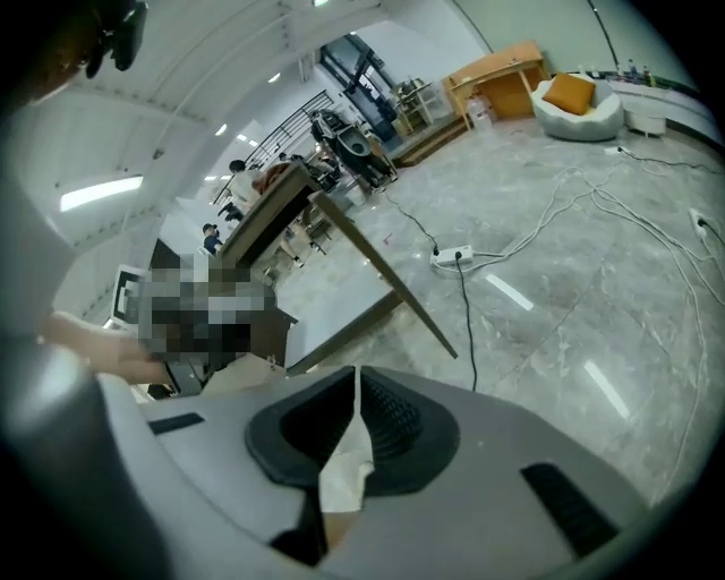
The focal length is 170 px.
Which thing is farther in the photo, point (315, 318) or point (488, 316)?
point (315, 318)

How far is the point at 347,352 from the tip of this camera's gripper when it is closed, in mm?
865

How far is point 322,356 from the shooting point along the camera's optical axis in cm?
79.6

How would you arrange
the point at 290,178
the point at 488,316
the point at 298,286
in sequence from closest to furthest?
the point at 290,178 < the point at 488,316 < the point at 298,286

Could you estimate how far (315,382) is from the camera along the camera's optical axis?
0.083 metres

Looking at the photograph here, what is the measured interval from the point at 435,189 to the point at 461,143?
1.340 m

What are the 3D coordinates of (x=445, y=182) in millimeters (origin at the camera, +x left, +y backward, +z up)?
(-814, -1370, 963)

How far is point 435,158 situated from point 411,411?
9.241 ft

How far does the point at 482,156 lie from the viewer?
124.9cm

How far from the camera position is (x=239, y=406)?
0.172 ft

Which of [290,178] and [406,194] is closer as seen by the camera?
[290,178]

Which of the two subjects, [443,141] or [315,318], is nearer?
[315,318]

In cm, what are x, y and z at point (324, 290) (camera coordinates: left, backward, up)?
(31.9, -153.8, -5.1)

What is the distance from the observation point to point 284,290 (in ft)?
7.471

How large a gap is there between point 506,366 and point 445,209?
110.9cm

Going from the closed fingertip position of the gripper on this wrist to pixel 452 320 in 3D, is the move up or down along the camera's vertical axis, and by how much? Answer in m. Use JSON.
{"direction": "down", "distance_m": 0.094}

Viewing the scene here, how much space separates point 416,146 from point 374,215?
5.691 ft

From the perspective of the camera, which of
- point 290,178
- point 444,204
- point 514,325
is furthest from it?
point 444,204

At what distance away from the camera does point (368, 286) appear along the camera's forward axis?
79.4 centimetres

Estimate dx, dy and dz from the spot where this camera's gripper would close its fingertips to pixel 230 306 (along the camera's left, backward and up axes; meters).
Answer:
(0.128, -0.047, 0.030)

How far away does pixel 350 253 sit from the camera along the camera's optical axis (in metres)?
1.669

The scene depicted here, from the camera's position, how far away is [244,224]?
0.412 m

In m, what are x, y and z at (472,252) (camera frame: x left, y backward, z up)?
(-0.582, -0.774, 0.169)

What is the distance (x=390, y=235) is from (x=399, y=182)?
1.260 metres

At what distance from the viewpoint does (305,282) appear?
1963 mm

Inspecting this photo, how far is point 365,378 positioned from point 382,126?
18.373 ft

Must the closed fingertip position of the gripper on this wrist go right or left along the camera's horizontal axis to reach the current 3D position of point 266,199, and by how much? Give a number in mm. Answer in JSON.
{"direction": "left", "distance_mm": 241}
